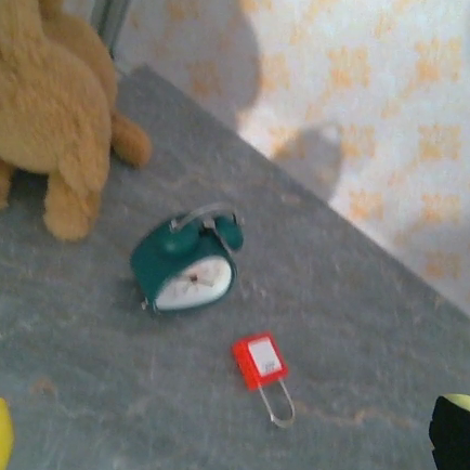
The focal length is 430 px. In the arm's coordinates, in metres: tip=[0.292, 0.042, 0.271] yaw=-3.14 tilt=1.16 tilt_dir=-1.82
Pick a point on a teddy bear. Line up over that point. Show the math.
Teddy bear: pixel (35, 108)
Going straight down, the gripper lands: below the picture
Error right in the picture ≈ -0.074 m
Error up in the picture ≈ 0.229 m
Picture right, in the arm's axes = (cos(yaw), sin(yaw)) = (cos(-3.14), sin(-3.14)) = (-1.000, -0.002)
Picture up, in the arm's axes = (-sin(yaw), cos(yaw)) = (0.002, -1.000)
Move = error right * picture right + error up * picture up = -0.074 * (-1.000, -0.002) + 0.229 * (0.002, -1.000) = (0.074, -0.229) m
Goal = tip + move = (0.292, 0.042) + (0.074, -0.229) = (0.366, -0.187) m
Distance to move = sqrt(0.074^2 + (-0.229)^2) = 0.241 m
Lined up before the move (within 0.02 m)? 0.241 >= 0.02, so no
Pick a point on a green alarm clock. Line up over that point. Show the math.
Green alarm clock: pixel (186, 271)
Going straight down, the gripper lands: below the picture
Error right in the picture ≈ 0.077 m
Error up in the picture ≈ 0.187 m
Picture right, in the arm's axes = (cos(yaw), sin(yaw)) = (cos(-3.14), sin(-3.14)) = (-1.000, -0.002)
Picture up, in the arm's axes = (-sin(yaw), cos(yaw)) = (0.002, -1.000)
Move = error right * picture right + error up * picture up = 0.077 * (-1.000, -0.002) + 0.187 * (0.002, -1.000) = (-0.077, -0.187) m
Goal = tip + move = (0.292, 0.042) + (-0.077, -0.187) = (0.215, -0.145) m
Distance to move = sqrt((-0.077)^2 + (-0.187)^2) = 0.202 m
Lined up before the move (within 0.02 m)? 0.202 >= 0.02, so no
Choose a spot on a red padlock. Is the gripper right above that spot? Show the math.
Red padlock: pixel (260, 360)
Going straight down, the gripper lands: below the picture
Error right in the picture ≈ 0.171 m
Error up in the picture ≈ 0.136 m
Picture right, in the arm's axes = (cos(yaw), sin(yaw)) = (cos(-3.14), sin(-3.14)) = (-1.000, -0.002)
Picture up, in the arm's axes = (-sin(yaw), cos(yaw)) = (0.002, -1.000)
Move = error right * picture right + error up * picture up = 0.171 * (-1.000, -0.002) + 0.136 * (0.002, -1.000) = (-0.171, -0.136) m
Goal = tip + move = (0.292, 0.042) + (-0.171, -0.136) = (0.121, -0.094) m
Distance to move = sqrt((-0.171)^2 + (-0.136)^2) = 0.218 m
Lined up (within 0.02 m)? 0.218 >= 0.02, so no
